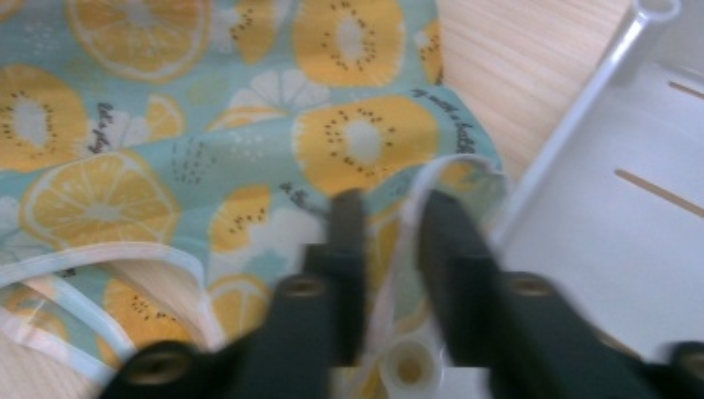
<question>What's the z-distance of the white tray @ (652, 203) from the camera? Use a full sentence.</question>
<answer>The z-distance from the camera to the white tray @ (652, 203) is 156 millimetres.</answer>
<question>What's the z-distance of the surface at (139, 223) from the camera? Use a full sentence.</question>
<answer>The z-distance from the camera to the surface at (139, 223) is 166 millimetres.</answer>
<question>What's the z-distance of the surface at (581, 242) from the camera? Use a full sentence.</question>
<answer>The z-distance from the camera to the surface at (581, 242) is 152 millimetres.</answer>
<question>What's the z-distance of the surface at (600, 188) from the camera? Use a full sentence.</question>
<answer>The z-distance from the camera to the surface at (600, 188) is 161 millimetres.</answer>
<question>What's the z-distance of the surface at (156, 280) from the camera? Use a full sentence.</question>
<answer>The z-distance from the camera to the surface at (156, 280) is 164 millimetres.</answer>
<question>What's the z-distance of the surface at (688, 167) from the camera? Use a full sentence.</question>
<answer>The z-distance from the camera to the surface at (688, 167) is 161 millimetres.</answer>
